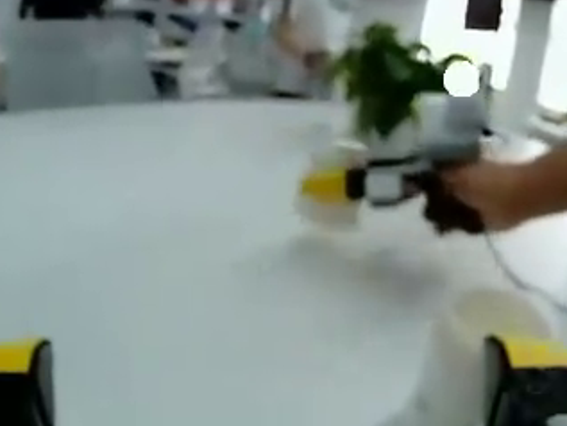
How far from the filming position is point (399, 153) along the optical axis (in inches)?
33.38

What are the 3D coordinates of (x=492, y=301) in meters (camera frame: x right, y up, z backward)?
(0.133, -0.058, -0.212)

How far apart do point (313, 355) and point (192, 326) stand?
0.10 m

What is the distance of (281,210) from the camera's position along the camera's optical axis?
544 mm

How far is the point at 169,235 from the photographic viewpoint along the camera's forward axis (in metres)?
0.43

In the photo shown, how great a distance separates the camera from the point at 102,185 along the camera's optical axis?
525 mm

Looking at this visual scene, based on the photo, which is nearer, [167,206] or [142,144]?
[167,206]

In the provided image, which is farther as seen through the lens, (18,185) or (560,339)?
(18,185)

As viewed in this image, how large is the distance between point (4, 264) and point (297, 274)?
1.038 feet

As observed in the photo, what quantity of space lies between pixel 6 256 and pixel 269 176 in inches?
17.27

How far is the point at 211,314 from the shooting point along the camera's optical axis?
329 mm

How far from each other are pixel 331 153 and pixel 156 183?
0.30 m

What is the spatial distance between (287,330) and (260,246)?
5.49 inches

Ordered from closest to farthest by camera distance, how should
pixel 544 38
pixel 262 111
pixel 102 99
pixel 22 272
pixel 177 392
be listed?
pixel 177 392
pixel 22 272
pixel 102 99
pixel 262 111
pixel 544 38

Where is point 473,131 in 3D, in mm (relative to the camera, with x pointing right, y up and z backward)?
(184, 74, -329)

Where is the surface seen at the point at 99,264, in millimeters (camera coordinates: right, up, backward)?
(-189, -56, -359)

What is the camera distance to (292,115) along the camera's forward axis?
1161mm

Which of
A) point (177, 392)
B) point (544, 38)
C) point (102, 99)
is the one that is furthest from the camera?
point (544, 38)

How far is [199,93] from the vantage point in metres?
2.68

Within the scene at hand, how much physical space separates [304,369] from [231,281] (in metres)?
0.13

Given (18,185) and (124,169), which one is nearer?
(18,185)

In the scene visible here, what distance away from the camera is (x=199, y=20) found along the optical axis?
490.6cm

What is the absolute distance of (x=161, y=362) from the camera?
10.52 inches
